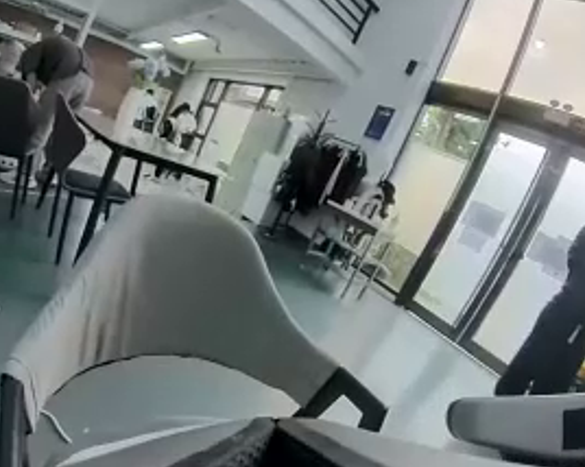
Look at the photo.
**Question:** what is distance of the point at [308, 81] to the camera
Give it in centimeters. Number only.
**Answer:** 505.0

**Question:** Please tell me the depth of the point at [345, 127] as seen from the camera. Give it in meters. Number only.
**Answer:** 4.427

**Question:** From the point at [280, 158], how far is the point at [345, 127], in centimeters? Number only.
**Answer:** 98.8

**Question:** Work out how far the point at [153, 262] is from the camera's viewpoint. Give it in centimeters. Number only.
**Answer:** 47.2

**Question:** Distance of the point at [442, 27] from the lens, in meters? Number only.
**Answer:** 3.740

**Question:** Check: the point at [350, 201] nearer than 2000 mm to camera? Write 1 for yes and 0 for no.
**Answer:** 0

